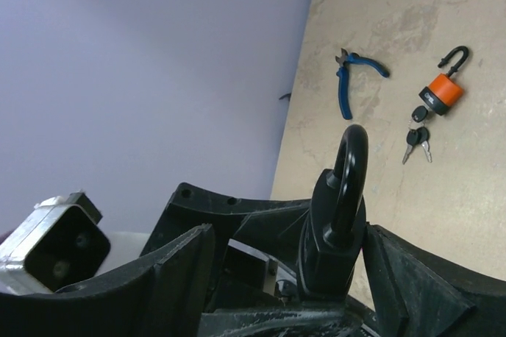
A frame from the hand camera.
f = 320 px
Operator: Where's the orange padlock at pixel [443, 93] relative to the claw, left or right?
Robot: Looks like right.
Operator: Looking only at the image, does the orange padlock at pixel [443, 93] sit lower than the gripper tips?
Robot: No.
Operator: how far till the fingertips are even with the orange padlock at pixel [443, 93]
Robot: Estimated 0.277 m.
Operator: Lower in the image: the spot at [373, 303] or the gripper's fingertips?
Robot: The spot at [373, 303] is lower in the image.
